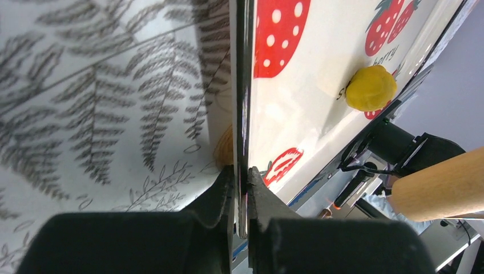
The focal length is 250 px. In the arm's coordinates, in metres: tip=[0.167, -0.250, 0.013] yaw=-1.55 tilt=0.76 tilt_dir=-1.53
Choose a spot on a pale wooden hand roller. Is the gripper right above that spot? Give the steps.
Pale wooden hand roller: pixel (439, 192)
Where the gripper would land: (234, 166)
Gap right in the picture: about 0.116 m
Gap up in the picture: about -0.041 m
Picture right, in the arm's axes = (cos(yaw), sin(yaw)) = (cos(-1.55), sin(-1.55)) = (0.021, -1.000)
Picture up, in the arm's axes = (-sin(yaw), cos(yaw)) = (1.000, 0.021)
Move = gap right * picture right + gap up * picture up = 0.116 * (0.021, -1.000) + (-0.041) * (1.000, 0.021) = (-0.039, -0.117) m
Goal = tip + move = (0.167, -0.250) + (-0.039, -0.117) = (0.128, -0.367) m
Length of the move = sqrt((-0.039)^2 + (-0.117)^2) = 0.123 m
Lined up (within 0.02 m)? 0.123 >= 0.02, so no
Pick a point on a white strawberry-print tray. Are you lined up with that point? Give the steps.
White strawberry-print tray: pixel (321, 38)
Where the gripper would land: (234, 166)
Gap right in the picture: about 0.062 m
Gap up in the picture: about 0.062 m
Picture right, in the arm's axes = (cos(yaw), sin(yaw)) = (cos(-1.55), sin(-1.55)) = (0.021, -1.000)
Picture up, in the arm's axes = (-sin(yaw), cos(yaw)) = (1.000, 0.021)
Move = gap right * picture right + gap up * picture up = 0.062 * (0.021, -1.000) + 0.062 * (1.000, 0.021) = (0.063, -0.061) m
Goal = tip + move = (0.167, -0.250) + (0.063, -0.061) = (0.230, -0.311) m
Length of the move = sqrt(0.063^2 + (-0.061)^2) = 0.088 m
Lined up (within 0.02 m)? 0.088 >= 0.02, so no
